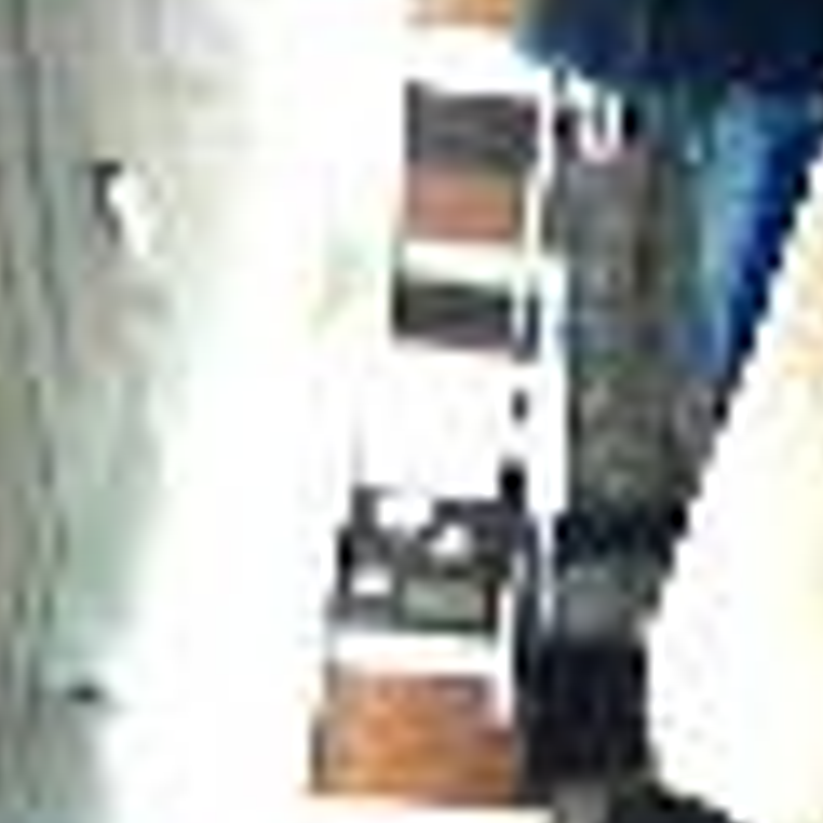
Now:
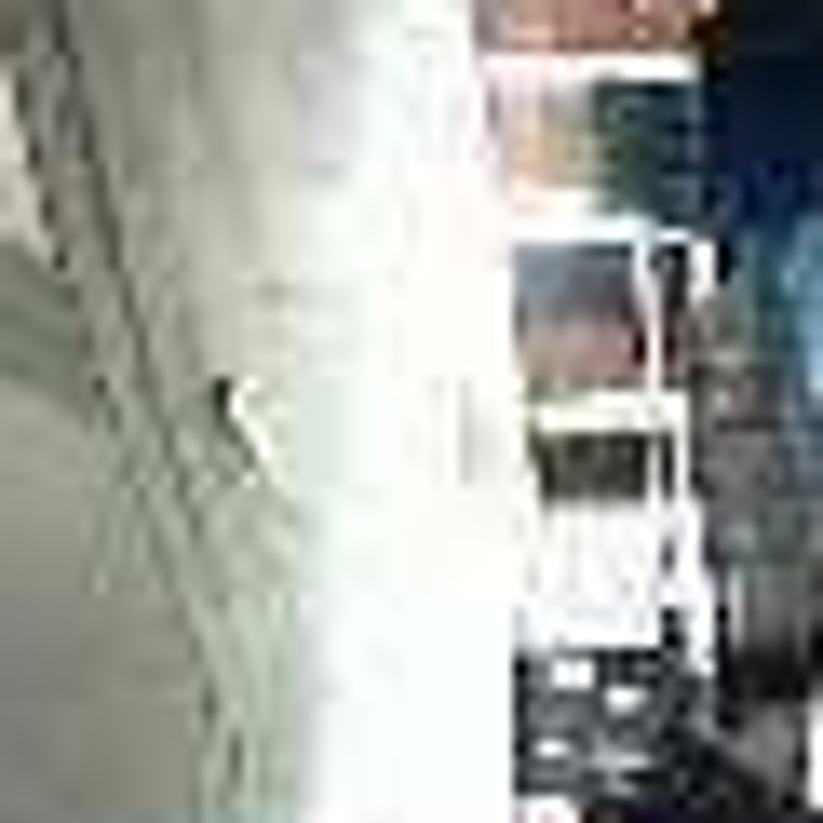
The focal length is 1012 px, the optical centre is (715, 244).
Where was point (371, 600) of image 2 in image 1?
[215, 406]
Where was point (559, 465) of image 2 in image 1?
[420, 304]
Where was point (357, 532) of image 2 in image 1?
[213, 336]
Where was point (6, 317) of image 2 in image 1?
out of view
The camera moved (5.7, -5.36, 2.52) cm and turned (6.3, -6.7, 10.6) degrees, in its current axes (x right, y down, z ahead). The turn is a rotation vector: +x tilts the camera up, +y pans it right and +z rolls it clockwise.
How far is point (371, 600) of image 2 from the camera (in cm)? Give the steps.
Match in image 1: (215, 406)
Lens distortion: too large to triangulate
Estimated depth ≈ 503.3 cm
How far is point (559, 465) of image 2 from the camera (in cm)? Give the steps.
Match in image 1: (420, 304)
Lens distortion: small
Without the rotation = (420, 304) rotated by (-6.3, 6.7, -10.6) degrees = (567, 456)
Parallax in y = 456 - 465 = -9 px, too small to triangulate
Estimated depth ≈ 576.2 cm
